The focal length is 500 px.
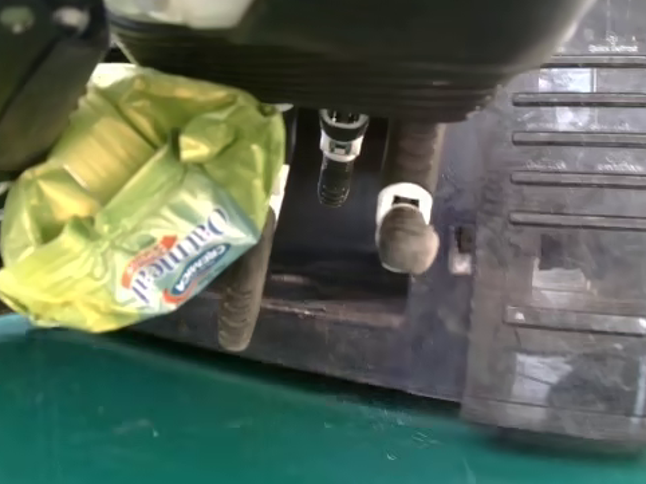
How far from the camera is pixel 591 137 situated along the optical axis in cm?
20.1

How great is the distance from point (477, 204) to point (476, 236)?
15 mm

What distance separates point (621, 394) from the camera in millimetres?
192

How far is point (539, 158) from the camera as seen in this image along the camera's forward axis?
21.2 centimetres

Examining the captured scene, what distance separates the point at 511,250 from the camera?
8.50 inches

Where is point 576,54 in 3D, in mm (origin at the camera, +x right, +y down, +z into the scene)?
(117, -86, 205)

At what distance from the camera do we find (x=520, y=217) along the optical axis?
21.5cm

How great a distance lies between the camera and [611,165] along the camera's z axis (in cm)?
19.7

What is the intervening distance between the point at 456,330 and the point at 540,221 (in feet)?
0.233

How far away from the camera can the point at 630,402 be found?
0.190 meters

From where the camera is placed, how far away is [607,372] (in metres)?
0.195

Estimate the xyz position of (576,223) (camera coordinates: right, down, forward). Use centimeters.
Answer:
(11.1, -0.8, 20.4)

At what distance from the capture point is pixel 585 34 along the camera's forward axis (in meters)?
0.203

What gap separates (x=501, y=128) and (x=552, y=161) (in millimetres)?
28

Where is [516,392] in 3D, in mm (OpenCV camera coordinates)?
(87, 68, 211)

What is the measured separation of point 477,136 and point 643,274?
0.099m

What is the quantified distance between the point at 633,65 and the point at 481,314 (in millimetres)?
134

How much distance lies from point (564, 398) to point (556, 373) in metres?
0.012
